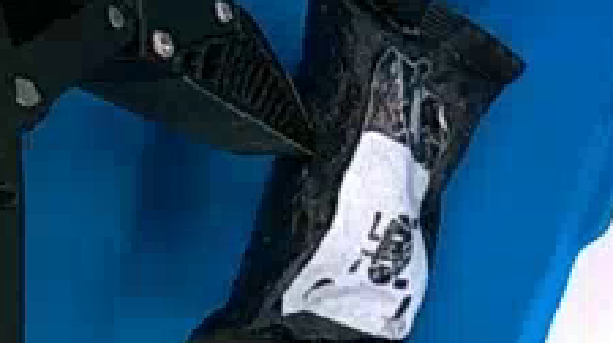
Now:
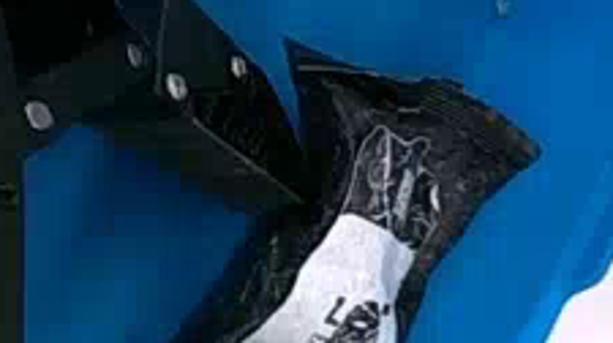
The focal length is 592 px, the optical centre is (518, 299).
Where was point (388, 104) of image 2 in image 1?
moved
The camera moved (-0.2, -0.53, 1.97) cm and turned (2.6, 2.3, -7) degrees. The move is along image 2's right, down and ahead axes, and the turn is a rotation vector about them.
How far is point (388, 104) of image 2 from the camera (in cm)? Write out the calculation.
Match in image 1: it moved, so can't triangulate
Estimated depth ~ 20.5 cm
